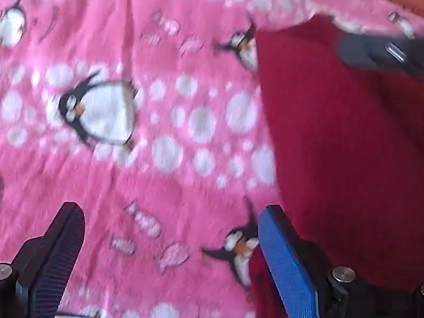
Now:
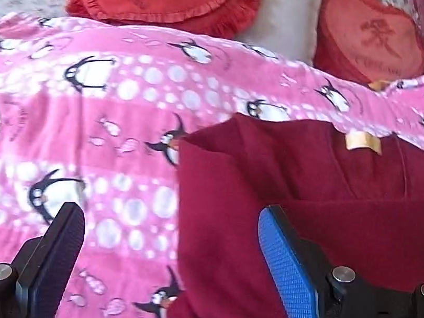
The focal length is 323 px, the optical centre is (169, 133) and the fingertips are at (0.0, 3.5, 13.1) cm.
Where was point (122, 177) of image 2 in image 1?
[186, 79]
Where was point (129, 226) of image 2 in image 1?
[193, 144]
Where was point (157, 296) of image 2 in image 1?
[232, 238]
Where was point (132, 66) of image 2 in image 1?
out of view
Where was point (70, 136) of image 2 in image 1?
[116, 33]
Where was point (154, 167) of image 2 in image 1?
[226, 69]
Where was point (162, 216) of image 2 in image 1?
[237, 131]
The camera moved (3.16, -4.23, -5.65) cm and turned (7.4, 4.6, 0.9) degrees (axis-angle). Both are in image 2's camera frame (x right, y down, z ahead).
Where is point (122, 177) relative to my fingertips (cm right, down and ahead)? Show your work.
In image 1: (186, 79)
Lens distortion: small
With the camera's turn undone = (186, 79) rotated by (-7.4, -4.6, -0.9) degrees = (159, 121)
Disparity in y = 121 - 177 = -56 px
Pixels from centre = 121 - 133 = -12 px
Depth = (focal length * move down - pixels from centre * move ahead) / disparity = (323 * (-4.23) - (-12) * (-5.65)) / (-56) = (-1366.29 - 67.8) / (-56) = -1434.09 / (-56) = 25.6 cm
Right of the camera = (x - centre x) * depth / focal length = (122 - 169) * 25.6 / 323 = -3.7 cm
Down from the camera = (y - centre y) * depth / focal length = (177 - 133) * 25.6 / 323 = 3.5 cm
Offset = (right, down, depth) - fingertips = (-3.7, 3.5, 25.6) - (0.0, 3.5, 13.1) = (-3.7, 0.0, 12.5) cm
Would closing now pinch that exact spot? no
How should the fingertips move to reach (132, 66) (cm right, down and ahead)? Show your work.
In image 1: out of view, so can't triangulate
Depth by eye: about 32.0 cm
Right of the camera = (x - centre x) * depth / focal length = (132 - 169) * 32.0 / 323 = -3.7 cm
Down from the camera = (y - centre y) * depth / focal length = (66 - 133) * 32.0 / 323 = -6.6 cm
Offset = (right, down, depth) - fingertips = (-3.7, -6.6, 32.0) - (0.0, 3.5, 13.1) = (-3.7, -10.1, 18.9) cm
Would closing now pinch that exact spot? no
